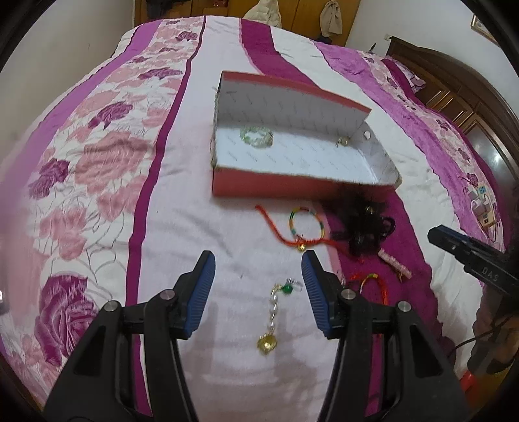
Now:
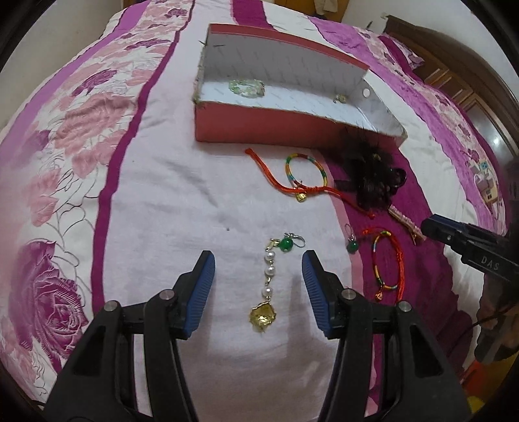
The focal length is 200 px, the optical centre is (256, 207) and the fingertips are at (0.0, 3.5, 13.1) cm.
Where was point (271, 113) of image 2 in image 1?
[278, 178]
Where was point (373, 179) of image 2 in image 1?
[364, 231]
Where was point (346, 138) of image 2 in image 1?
[344, 194]
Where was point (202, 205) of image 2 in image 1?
[219, 256]
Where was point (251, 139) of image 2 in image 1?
[260, 194]
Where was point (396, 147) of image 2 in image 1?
[391, 191]
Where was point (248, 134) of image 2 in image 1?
[258, 192]
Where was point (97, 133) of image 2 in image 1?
[119, 176]
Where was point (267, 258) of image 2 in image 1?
[272, 300]
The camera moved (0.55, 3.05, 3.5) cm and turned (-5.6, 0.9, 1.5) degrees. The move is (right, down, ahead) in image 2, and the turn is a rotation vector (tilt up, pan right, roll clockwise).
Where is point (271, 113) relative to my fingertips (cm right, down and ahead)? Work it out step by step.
Match in image 1: (278, 178)
Lens distortion: too large to triangulate
Depth ≈ 15.4 cm
Right of the camera ≈ 1.3 cm
Down from the camera ≈ -7.8 cm
Offset = (right, down, depth) - fingertips = (1.3, -7.8, 15.4) - (0.0, 3.5, 13.1) = (1.3, -11.3, 2.3) cm
Between the fingers? no
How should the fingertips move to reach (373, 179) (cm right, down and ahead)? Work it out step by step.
Match in image 1: (364, 231)
Lens distortion: too large to triangulate
Depth ≈ 16.4 cm
Right of the camera ≈ 11.1 cm
Down from the camera ≈ -2.6 cm
Offset = (right, down, depth) - fingertips = (11.1, -2.6, 16.4) - (0.0, 3.5, 13.1) = (11.1, -6.1, 3.3) cm
Between the fingers? no
